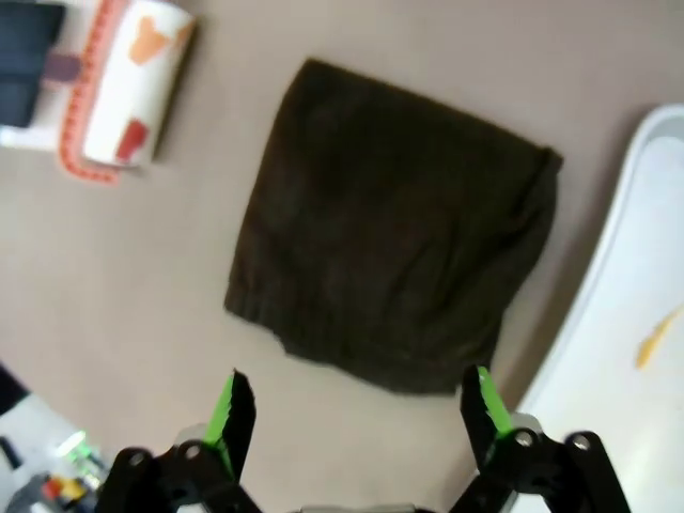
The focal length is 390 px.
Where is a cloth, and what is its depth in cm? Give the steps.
Location: (400, 214)
Opposite edges: (255, 189), (519, 284)
Apparent span = √((519 − 255)² + (284 − 189)²) = 281 px
Actual span ≈ 16.2 cm
Distance = focal length × actual span / apparent span = 390 × 16.2 / 281 = 22.5 cm
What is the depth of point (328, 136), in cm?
20.7
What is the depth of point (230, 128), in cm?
23.4
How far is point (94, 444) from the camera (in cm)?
34.7
